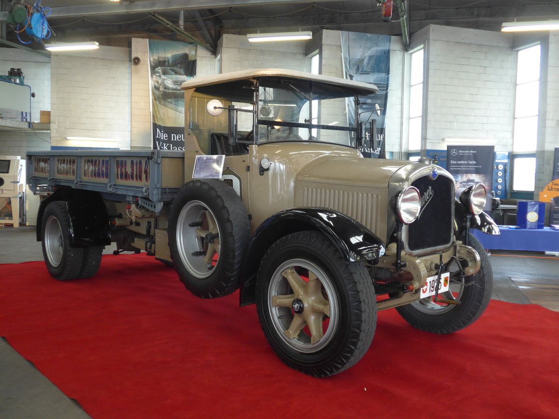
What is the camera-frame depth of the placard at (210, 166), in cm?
480.3
